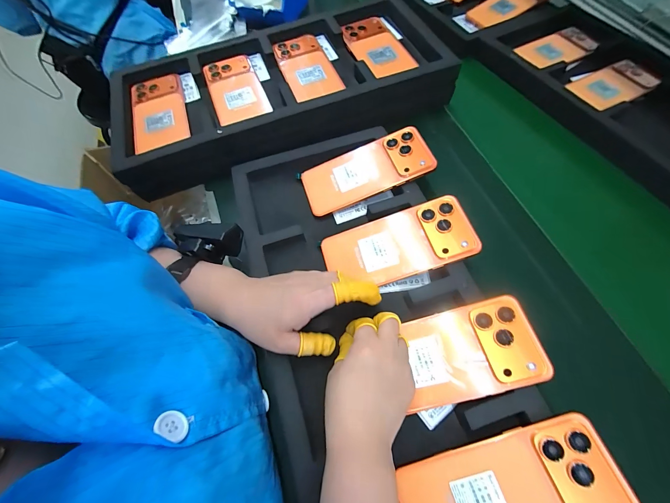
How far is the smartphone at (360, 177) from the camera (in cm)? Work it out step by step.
Opposite edges: (306, 197), (427, 145)
Physical size across the line of sight ≈ 17.0 cm
Size in the image = √((427 − 306)² + (197 − 145)²) = 132 px
Focal length ≈ 290 px
Distance = focal length × physical size ÷ size in the image = 290 × 17.0 ÷ 132 = 37.3 cm
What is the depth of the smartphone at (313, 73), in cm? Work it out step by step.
Opposite edges: (291, 38), (322, 96)
Physical size across the line of sight ≈ 10.3 cm
Size in the image = √((322 − 291)² + (96 − 38)²) = 66 px
Distance = focal length × physical size ÷ size in the image = 290 × 10.3 ÷ 66 = 45.3 cm
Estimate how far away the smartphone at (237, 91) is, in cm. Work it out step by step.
Opposite edges: (227, 59), (247, 119)
Physical size across the line of sight ≈ 9.5 cm
Size in the image = √((247 − 227)² + (119 − 59)²) = 63 px
Distance = focal length × physical size ÷ size in the image = 290 × 9.5 ÷ 63 = 43.7 cm
